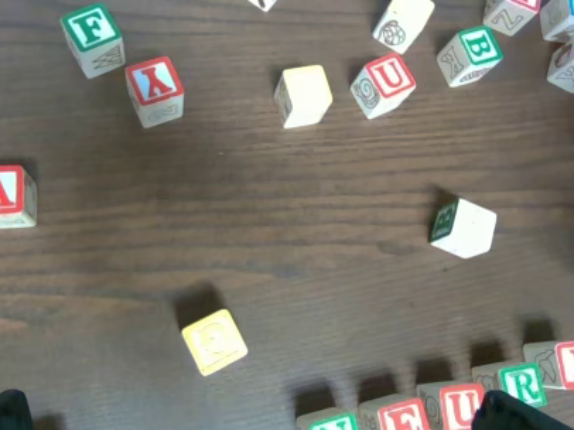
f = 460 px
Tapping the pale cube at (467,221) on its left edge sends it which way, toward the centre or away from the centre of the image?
away from the centre
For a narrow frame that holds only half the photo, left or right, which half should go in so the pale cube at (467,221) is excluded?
left
